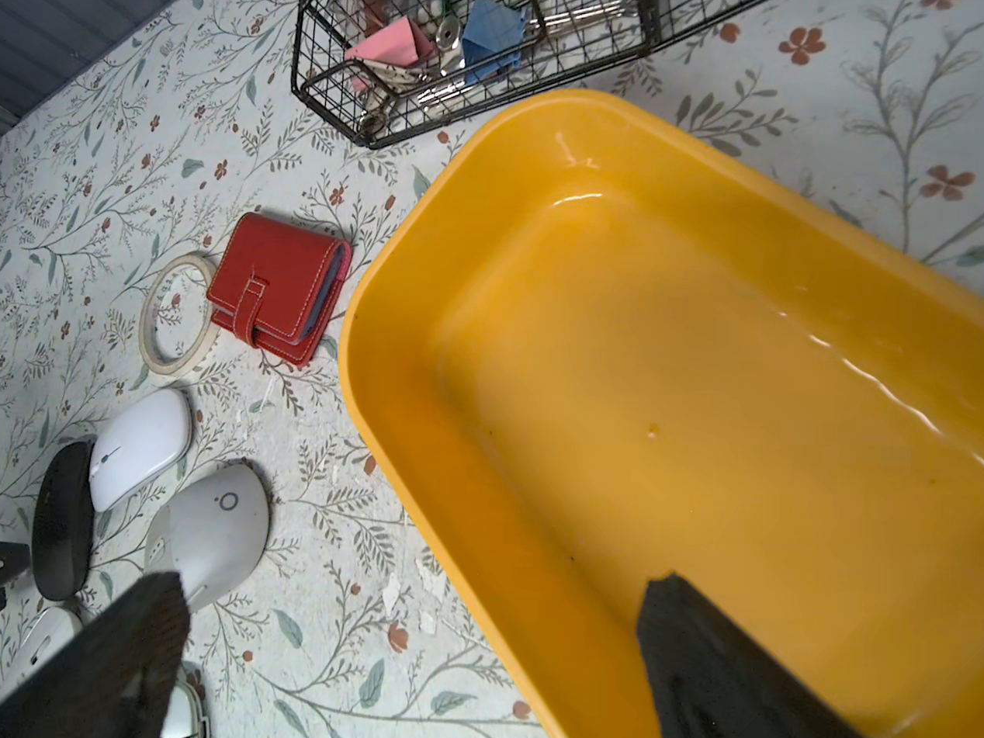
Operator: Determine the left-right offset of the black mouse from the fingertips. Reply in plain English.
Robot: I need to move sideways to line up with the black mouse, and the move is 0.277 m left.
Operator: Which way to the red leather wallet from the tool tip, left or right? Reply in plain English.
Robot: Relative to the gripper, the red leather wallet is on the left.
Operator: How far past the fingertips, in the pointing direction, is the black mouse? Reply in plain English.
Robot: The approach-axis offset between the TCP and the black mouse is 0.235 m.
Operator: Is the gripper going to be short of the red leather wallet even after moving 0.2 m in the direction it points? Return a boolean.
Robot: True
